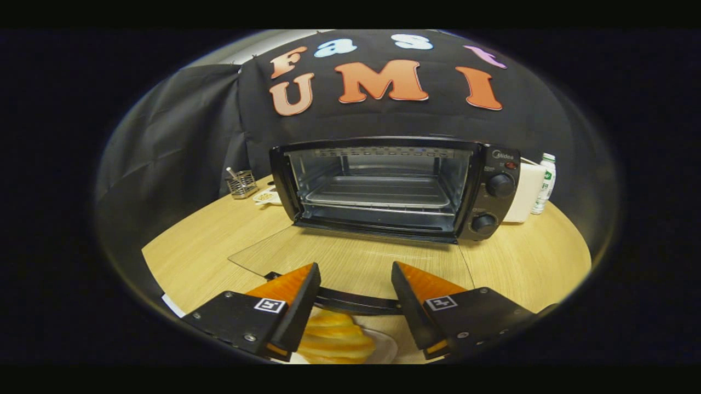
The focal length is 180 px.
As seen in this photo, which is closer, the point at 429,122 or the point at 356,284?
the point at 356,284

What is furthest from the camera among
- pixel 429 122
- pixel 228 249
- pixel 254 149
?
pixel 254 149

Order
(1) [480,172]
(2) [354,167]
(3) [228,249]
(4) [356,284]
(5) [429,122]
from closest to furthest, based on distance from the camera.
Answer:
(1) [480,172] → (4) [356,284] → (3) [228,249] → (2) [354,167] → (5) [429,122]

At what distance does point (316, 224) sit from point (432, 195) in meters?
0.20

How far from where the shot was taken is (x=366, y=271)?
0.737 ft

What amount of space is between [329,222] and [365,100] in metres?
0.74

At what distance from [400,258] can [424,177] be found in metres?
0.23

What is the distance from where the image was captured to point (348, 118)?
805 millimetres

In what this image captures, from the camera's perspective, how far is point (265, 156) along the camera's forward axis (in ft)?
3.72

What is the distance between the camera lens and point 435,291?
0.295 feet

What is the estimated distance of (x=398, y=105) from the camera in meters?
0.69

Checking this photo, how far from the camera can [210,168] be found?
94.4 cm

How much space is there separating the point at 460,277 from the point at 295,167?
0.31m

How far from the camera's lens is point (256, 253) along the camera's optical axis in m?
0.28

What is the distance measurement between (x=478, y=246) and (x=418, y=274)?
0.19 metres

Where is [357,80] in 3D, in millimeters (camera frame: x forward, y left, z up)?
(657, -10, 680)

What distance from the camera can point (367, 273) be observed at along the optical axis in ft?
0.72

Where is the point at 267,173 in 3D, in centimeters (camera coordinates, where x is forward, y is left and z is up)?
(122.3, 66.3, 27.0)

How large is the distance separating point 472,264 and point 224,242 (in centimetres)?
47.6

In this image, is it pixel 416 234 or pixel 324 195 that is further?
pixel 324 195

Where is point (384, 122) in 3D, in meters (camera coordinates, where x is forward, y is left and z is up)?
(0.759, -0.139, 0.446)

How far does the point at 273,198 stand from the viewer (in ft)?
1.73

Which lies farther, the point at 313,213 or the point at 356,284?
the point at 313,213
